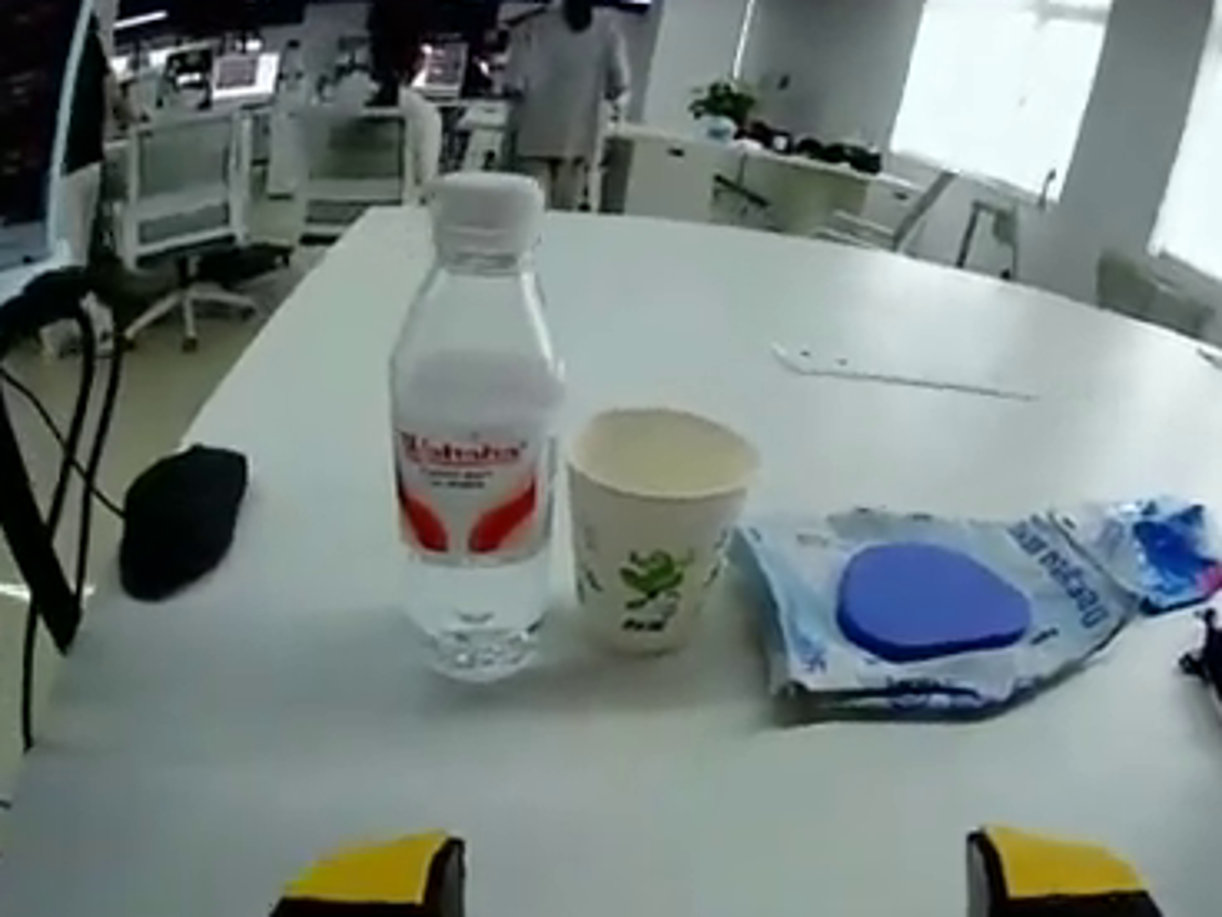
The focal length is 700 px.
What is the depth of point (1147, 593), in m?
0.386
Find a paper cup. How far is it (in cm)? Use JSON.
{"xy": [655, 533], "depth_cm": 24.1}
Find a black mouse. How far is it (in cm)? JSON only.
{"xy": [184, 500], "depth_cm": 25.9}
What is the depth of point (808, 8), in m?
4.875
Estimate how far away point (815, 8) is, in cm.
477.9
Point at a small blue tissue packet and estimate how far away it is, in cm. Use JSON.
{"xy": [921, 616], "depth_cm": 32.1}
